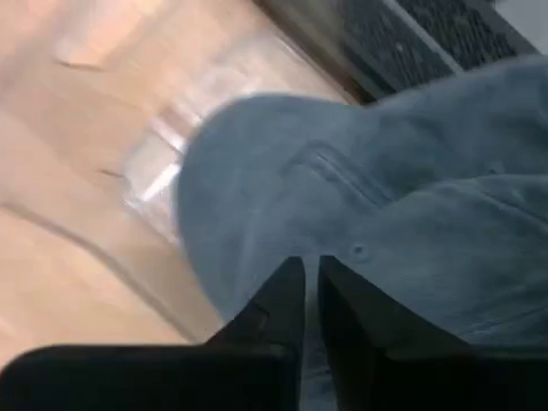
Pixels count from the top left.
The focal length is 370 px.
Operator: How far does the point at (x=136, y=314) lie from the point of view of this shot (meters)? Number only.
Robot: 0.226
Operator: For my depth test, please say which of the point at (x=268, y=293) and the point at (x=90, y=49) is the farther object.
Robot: point at (x=90, y=49)
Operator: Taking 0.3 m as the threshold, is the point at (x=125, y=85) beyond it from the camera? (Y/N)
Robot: N.
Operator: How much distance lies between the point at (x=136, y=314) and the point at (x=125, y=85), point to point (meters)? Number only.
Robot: 0.144
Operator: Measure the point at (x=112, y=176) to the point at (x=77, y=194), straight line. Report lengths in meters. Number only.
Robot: 0.024
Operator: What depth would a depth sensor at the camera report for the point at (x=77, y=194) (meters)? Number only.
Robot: 0.226
